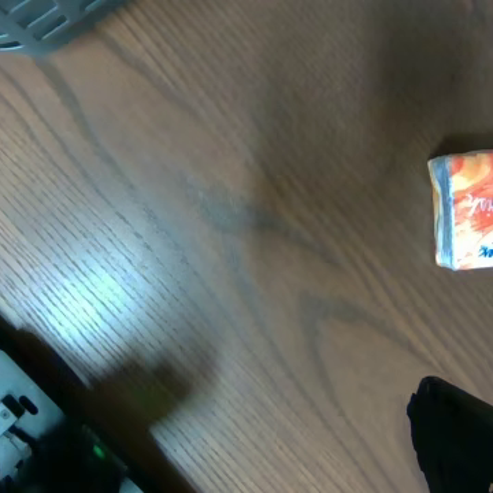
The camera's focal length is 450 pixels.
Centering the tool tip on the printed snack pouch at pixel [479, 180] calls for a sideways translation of 17.5 cm right.
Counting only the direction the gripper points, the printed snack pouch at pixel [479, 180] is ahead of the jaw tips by 18.9 cm.
